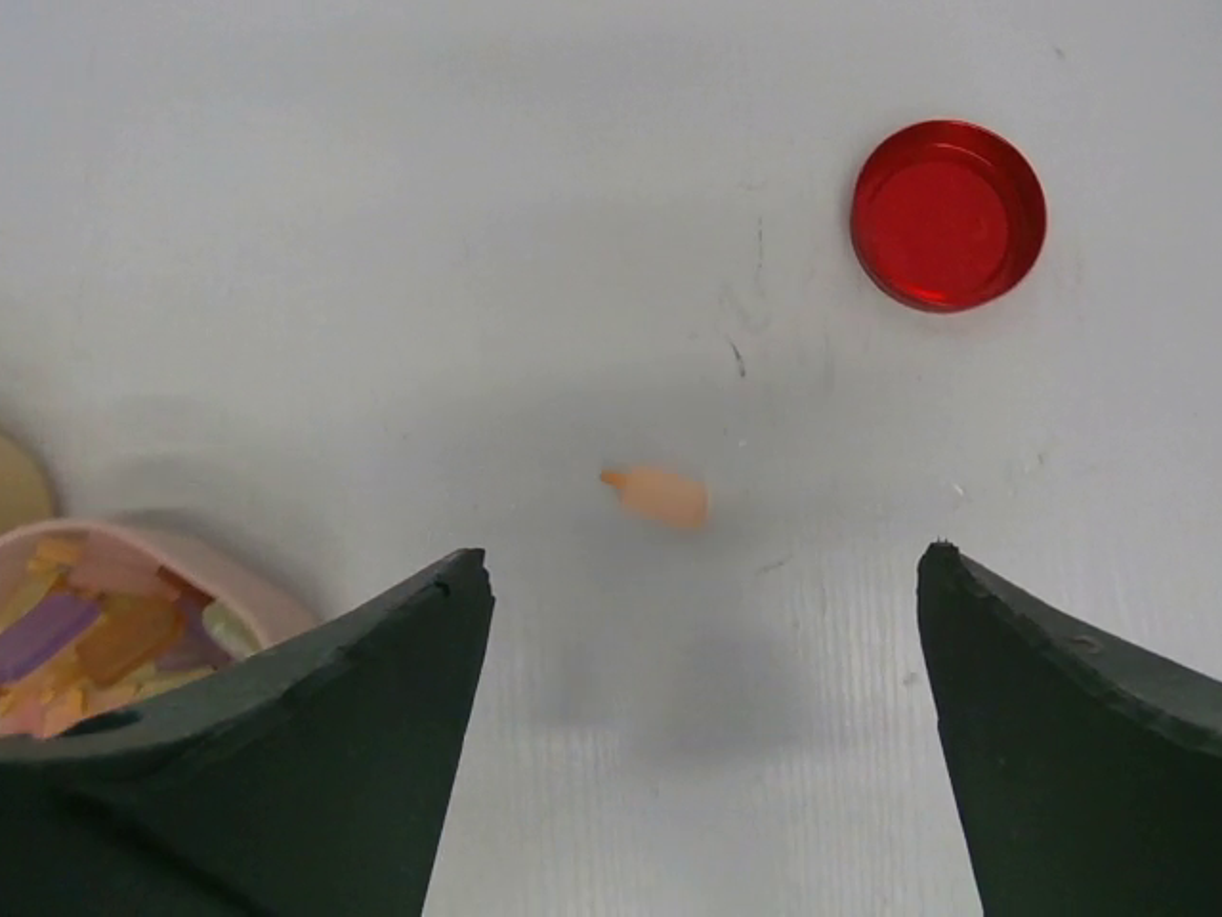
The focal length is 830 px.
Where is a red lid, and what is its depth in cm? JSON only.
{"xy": [948, 220], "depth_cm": 28.1}
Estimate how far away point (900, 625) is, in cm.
26.5
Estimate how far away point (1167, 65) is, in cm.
29.3
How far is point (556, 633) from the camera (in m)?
0.262
